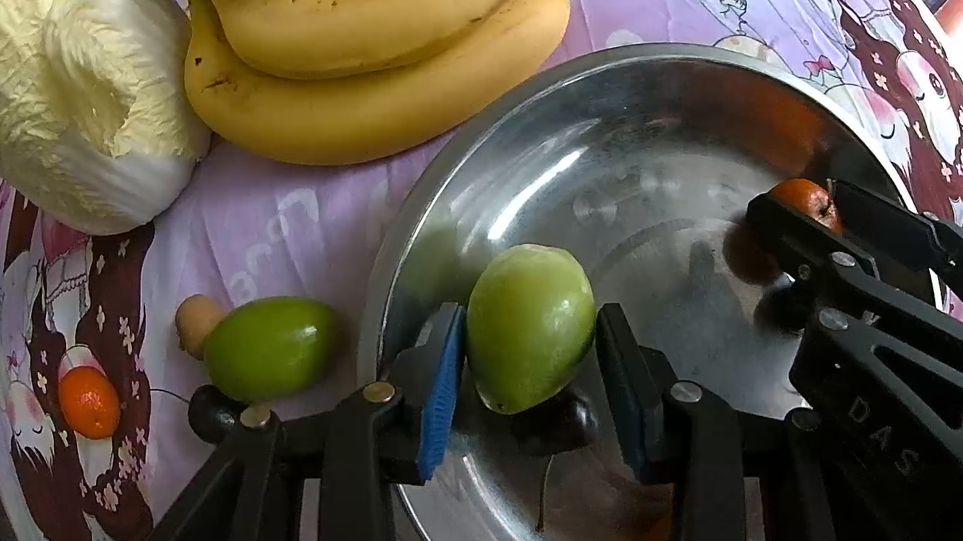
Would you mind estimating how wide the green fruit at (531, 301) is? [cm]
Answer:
3.3
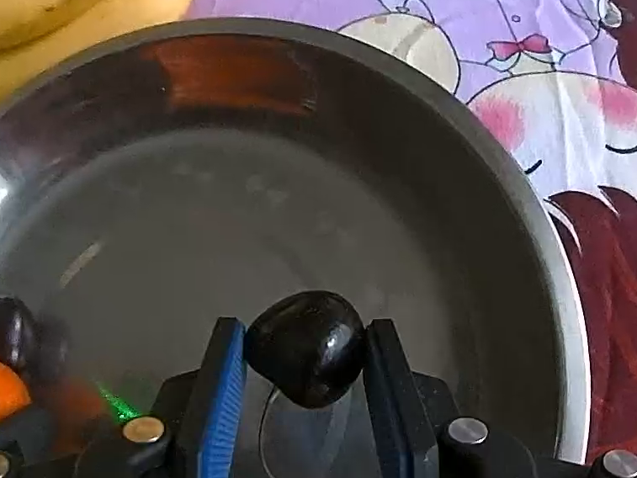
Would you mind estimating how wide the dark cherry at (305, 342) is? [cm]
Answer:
2.7
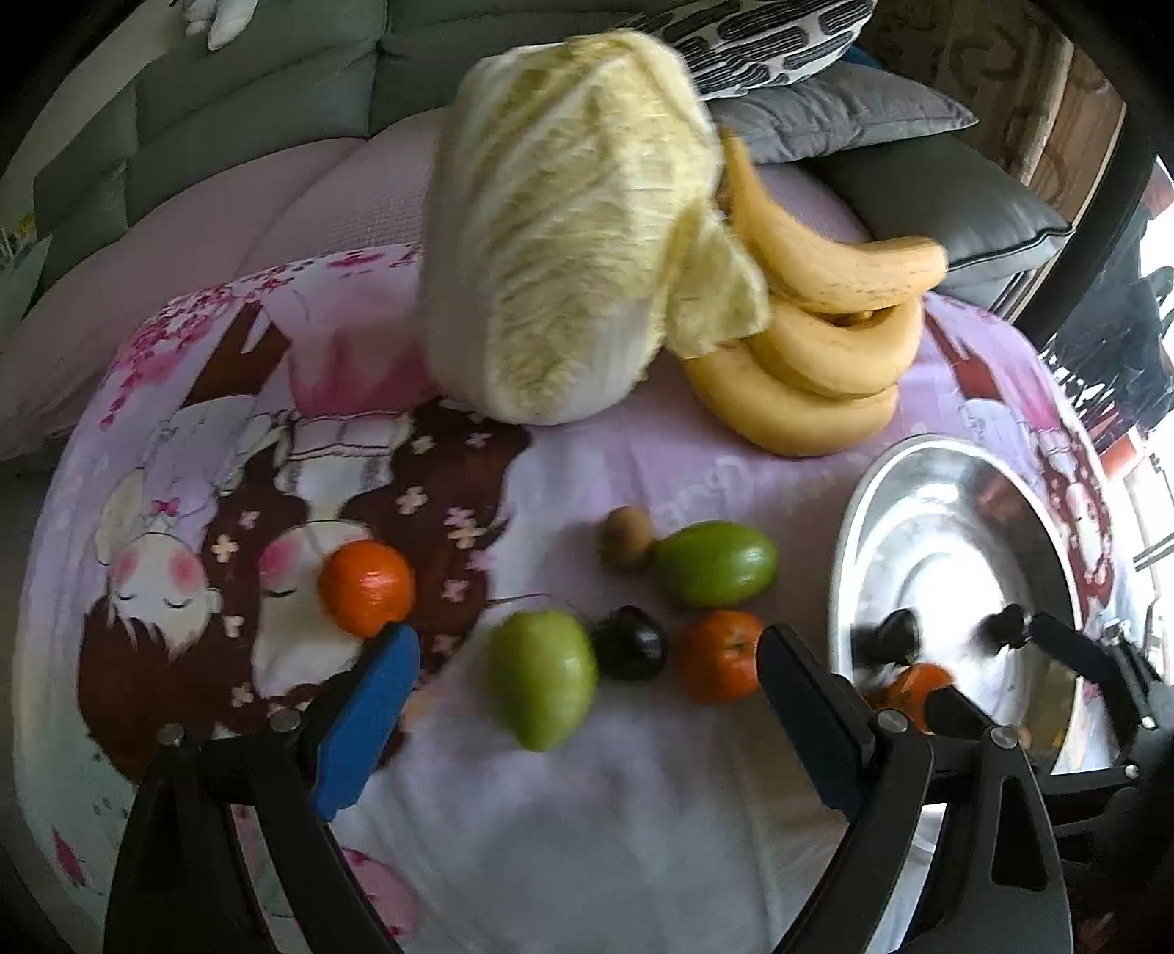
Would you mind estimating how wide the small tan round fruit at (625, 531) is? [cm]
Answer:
2.4
